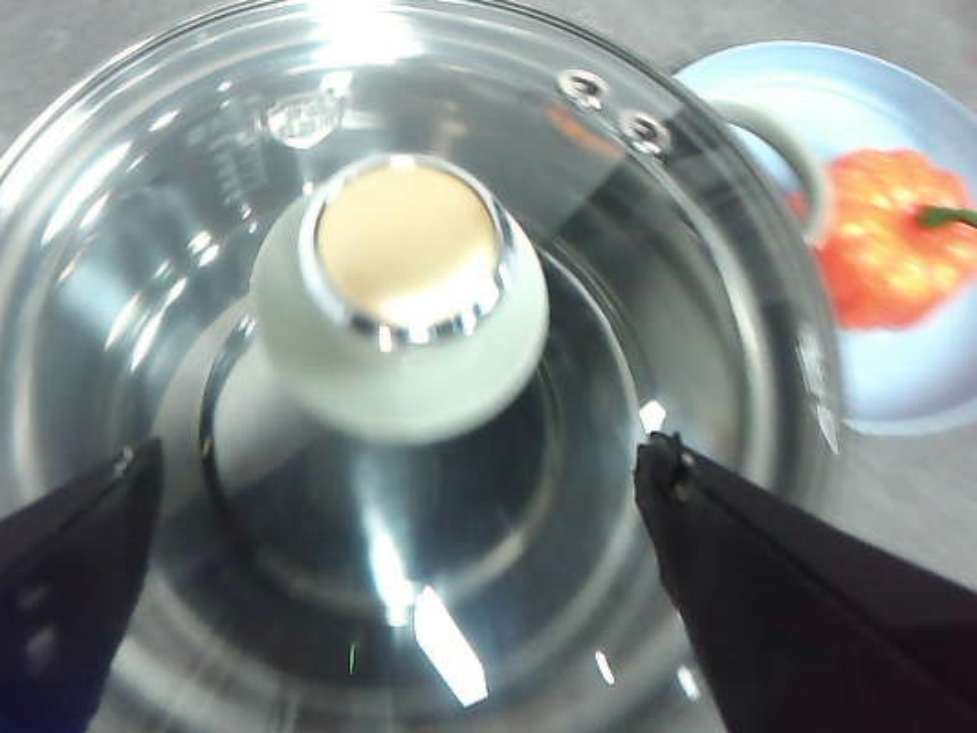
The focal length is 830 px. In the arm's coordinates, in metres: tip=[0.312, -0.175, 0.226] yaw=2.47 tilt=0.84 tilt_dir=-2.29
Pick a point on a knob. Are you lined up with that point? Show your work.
Knob: at (404, 294)
Spot straight below the gripper: (384, 607)
Gap right in the image ≈ 0.002 m
Gap up in the image ≈ 0.042 m
Image right, in the arm's axes = (cos(yaw), sin(yaw)) = (cos(2.47), sin(2.47)) = (-0.783, 0.622)
Image up, in the arm's axes = (-sin(yaw), cos(yaw)) = (-0.622, -0.783)
Move = gap right · image right + gap up · image up = 0.002 · (-0.783, 0.622) + 0.042 · (-0.622, -0.783) = (-0.028, -0.032) m
Goal = tip + move = (0.312, -0.175) + (-0.028, -0.032) = (0.284, -0.207) m
Distance to move = √((-0.028)² + (-0.032)²) = 0.043 m
Lined up (within 0.02 m)? 0.043 ≥ 0.02, so no
